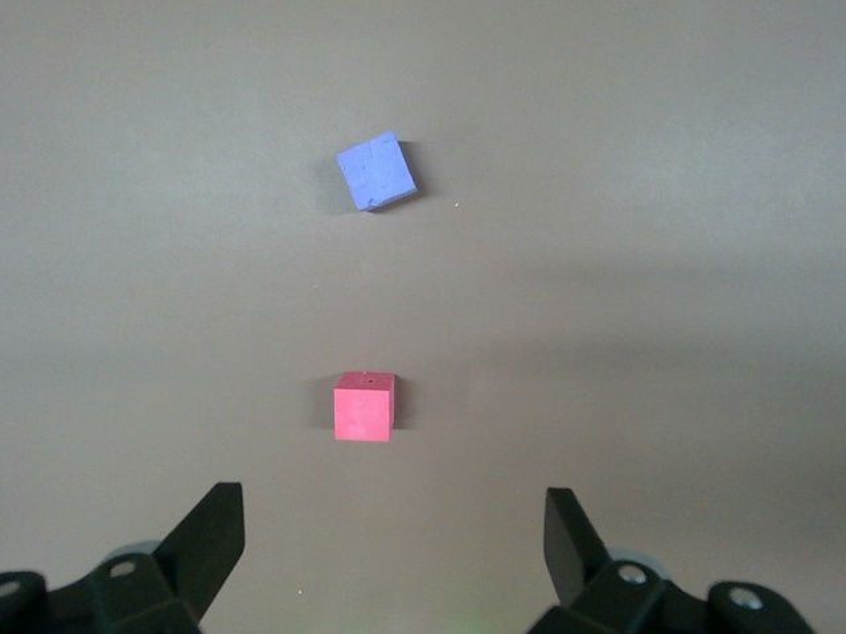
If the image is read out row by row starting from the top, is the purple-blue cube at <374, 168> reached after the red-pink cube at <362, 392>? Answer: no
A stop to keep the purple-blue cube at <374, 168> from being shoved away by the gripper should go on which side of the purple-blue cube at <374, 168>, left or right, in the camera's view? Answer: left
